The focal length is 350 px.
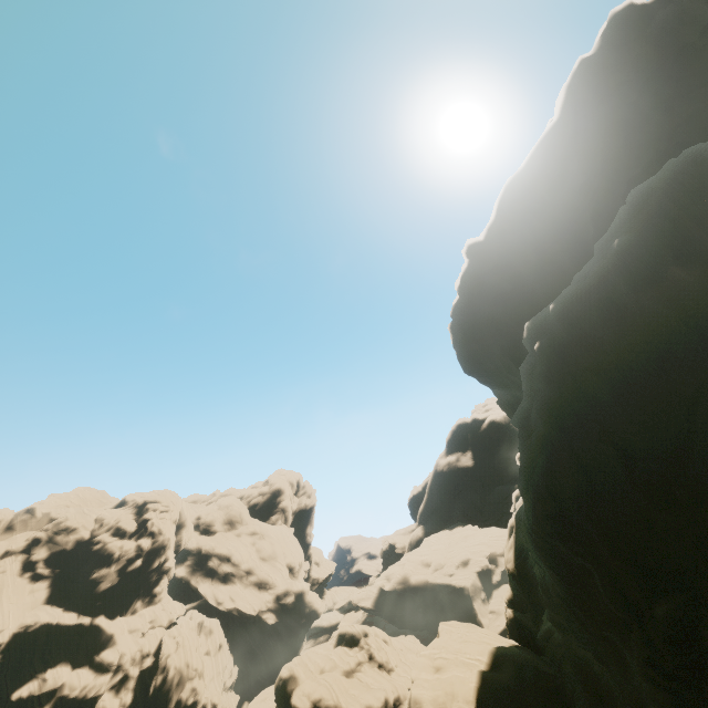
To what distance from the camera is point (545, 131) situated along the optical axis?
1228 inches

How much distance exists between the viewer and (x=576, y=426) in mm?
12422

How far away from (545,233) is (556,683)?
32114mm

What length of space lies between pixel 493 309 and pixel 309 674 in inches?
1650

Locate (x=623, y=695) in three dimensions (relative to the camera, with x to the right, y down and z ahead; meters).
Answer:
(10.34, 13.11, 13.59)

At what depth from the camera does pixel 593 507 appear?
11672mm

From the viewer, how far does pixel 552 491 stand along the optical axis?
1235cm

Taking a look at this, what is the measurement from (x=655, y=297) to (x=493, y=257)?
28864 millimetres

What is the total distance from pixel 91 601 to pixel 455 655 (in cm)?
5193

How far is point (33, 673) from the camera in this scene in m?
42.4

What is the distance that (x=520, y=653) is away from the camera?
23047 millimetres

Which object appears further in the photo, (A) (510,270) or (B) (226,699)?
(B) (226,699)

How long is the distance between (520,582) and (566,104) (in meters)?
41.5

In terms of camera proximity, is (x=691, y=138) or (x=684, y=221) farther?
(x=691, y=138)

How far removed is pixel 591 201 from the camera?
2644 cm

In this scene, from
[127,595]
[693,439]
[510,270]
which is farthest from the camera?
[127,595]

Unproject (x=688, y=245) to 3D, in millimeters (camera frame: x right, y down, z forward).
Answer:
(10007, -3258, 10586)

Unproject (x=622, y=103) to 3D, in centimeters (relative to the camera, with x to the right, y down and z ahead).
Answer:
(1931, -1804, 2548)

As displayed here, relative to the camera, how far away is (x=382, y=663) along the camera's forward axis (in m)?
38.3

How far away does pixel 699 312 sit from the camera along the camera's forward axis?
10.9 meters

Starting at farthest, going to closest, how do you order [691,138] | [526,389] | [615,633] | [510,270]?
[510,270], [691,138], [526,389], [615,633]

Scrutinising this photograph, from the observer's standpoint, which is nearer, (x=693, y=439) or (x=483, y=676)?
(x=693, y=439)

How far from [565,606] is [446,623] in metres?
23.1
